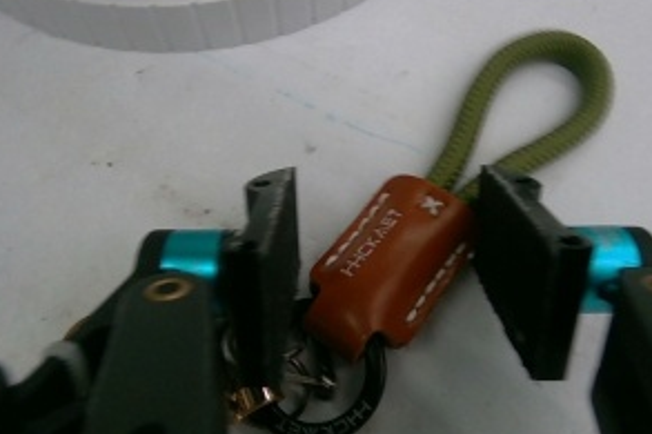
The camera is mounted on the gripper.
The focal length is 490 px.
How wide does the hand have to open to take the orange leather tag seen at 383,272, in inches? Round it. 1
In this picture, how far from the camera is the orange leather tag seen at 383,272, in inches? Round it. 4
